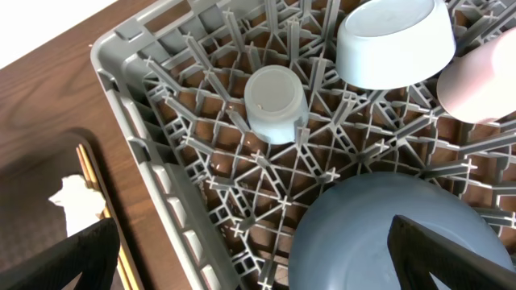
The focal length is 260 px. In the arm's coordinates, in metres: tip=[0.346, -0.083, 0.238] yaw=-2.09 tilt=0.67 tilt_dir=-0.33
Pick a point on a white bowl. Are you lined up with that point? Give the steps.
White bowl: at (395, 36)
Where the gripper would land, going straight down: (284, 215)
Error right in the image ~ 0.107 m
Error up in the image ~ 0.160 m
Image right, in the arm's axes = (cos(yaw), sin(yaw)) = (cos(-2.09), sin(-2.09)) = (-0.496, -0.868)
Image up, in the arm's axes = (-sin(yaw), cos(yaw)) = (0.868, -0.496)
Move = error right * image right + error up * image up = 0.107 * (-0.496, -0.868) + 0.160 * (0.868, -0.496) = (0.086, -0.172) m
New position = tip + move = (0.346, -0.083) + (0.086, -0.172) = (0.432, -0.255) m
Length of the move = sqrt(0.086**2 + (-0.172)**2) = 0.192 m
Lined up (within 0.02 m)? 0.192 >= 0.02, so no
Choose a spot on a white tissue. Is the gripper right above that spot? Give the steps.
White tissue: at (81, 200)
Where the gripper would land, going straight down: (284, 215)
Error right in the image ~ -0.277 m
Error up in the image ~ 0.015 m
Image right, in the arm's axes = (cos(yaw), sin(yaw)) = (cos(-2.09), sin(-2.09)) = (-0.496, -0.868)
Image up, in the arm's axes = (-sin(yaw), cos(yaw)) = (0.868, -0.496)
Move = error right * image right + error up * image up = -0.277 * (-0.496, -0.868) + 0.015 * (0.868, -0.496) = (0.150, 0.233) m
New position = tip + move = (0.346, -0.083) + (0.150, 0.233) = (0.496, 0.150) m
Length of the move = sqrt(0.150**2 + 0.233**2) = 0.277 m
Lined up (within 0.02 m)? 0.277 >= 0.02, so no
